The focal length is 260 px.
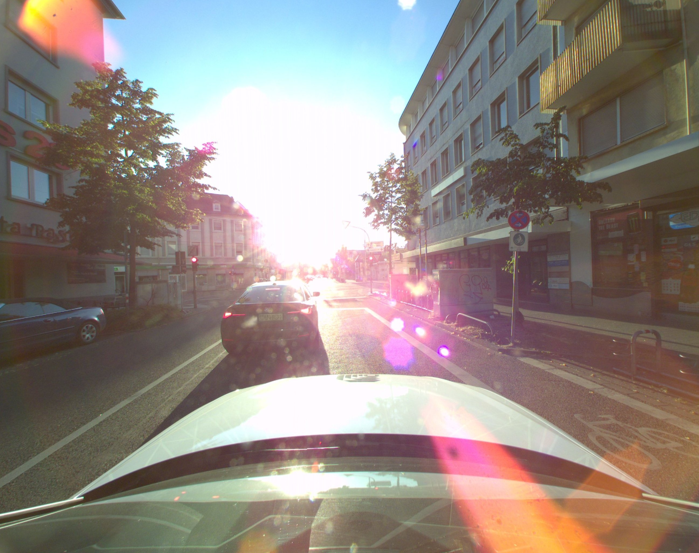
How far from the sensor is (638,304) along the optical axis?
23.9 feet

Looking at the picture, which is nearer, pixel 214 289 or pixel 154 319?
pixel 154 319

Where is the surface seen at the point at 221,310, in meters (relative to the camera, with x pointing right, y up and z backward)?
(-6.92, -1.80, -14.27)

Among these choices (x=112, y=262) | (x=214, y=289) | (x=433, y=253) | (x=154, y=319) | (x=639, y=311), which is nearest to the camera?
(x=639, y=311)

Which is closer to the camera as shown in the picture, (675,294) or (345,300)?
(675,294)

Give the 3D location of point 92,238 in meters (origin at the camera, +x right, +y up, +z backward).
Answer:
(-9.29, 1.33, -9.63)

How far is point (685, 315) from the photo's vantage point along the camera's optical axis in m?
6.33

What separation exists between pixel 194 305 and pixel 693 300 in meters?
22.0

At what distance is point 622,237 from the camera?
7.62m

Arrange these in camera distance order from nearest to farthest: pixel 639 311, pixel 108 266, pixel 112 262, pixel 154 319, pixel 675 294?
pixel 675 294 → pixel 639 311 → pixel 154 319 → pixel 112 262 → pixel 108 266

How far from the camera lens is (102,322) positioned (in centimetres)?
774

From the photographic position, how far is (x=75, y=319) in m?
6.89

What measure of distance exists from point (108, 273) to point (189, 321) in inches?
281

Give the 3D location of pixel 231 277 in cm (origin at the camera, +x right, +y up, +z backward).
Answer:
(-1799, -17, -4019)

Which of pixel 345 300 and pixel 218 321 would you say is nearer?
pixel 218 321

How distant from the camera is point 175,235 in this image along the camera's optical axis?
13436 millimetres

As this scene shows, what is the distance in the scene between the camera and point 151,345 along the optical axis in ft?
21.7

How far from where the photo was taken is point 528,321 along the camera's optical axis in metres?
7.36

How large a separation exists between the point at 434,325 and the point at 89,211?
12.7 metres

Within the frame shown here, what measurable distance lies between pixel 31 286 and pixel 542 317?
18.2 meters

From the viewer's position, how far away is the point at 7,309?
6.67 meters

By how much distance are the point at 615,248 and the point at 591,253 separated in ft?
2.22

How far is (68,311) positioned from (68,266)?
717 cm
